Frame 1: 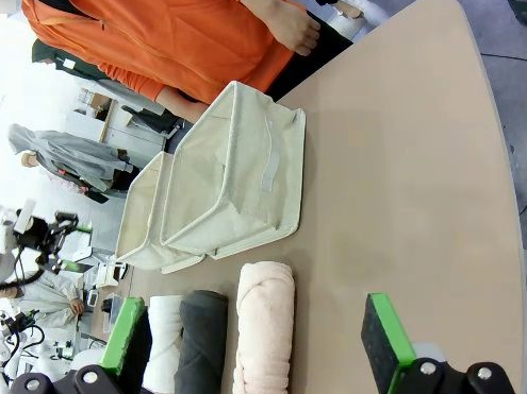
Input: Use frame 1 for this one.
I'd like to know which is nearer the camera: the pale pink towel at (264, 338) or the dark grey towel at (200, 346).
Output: the pale pink towel
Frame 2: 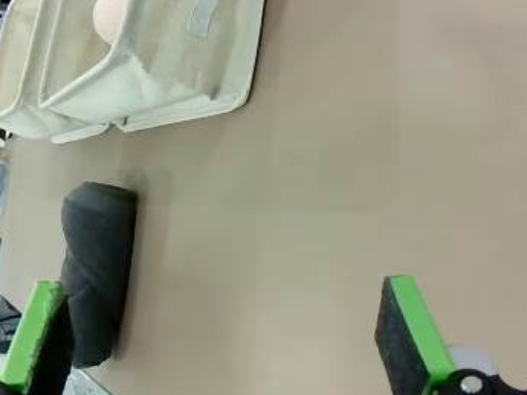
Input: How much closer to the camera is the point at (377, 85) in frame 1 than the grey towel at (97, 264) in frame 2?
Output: 8.2 cm
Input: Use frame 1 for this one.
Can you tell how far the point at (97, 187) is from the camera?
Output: 279.5 cm
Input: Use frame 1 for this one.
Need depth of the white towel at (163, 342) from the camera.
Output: 75.0 cm
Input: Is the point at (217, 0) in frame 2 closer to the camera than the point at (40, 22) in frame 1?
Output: yes
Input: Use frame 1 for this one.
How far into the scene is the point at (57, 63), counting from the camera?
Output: 233.8 cm
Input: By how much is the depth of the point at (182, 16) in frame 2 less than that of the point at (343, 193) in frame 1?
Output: 6.6 cm
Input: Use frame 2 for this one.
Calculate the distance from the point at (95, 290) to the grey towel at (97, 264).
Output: 2.9 cm
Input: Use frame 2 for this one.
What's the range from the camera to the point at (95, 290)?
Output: 57.8 cm
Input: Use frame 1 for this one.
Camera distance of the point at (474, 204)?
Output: 33.3 cm
